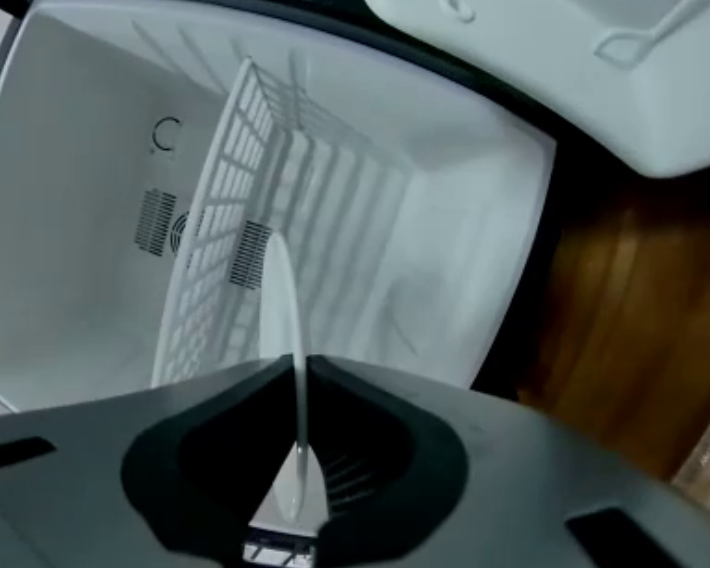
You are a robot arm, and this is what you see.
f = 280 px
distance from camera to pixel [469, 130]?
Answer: 19.7 centimeters
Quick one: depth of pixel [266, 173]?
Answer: 34.2 centimeters
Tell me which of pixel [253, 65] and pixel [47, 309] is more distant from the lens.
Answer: pixel [47, 309]
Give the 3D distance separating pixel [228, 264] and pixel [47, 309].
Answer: 25.4 centimeters
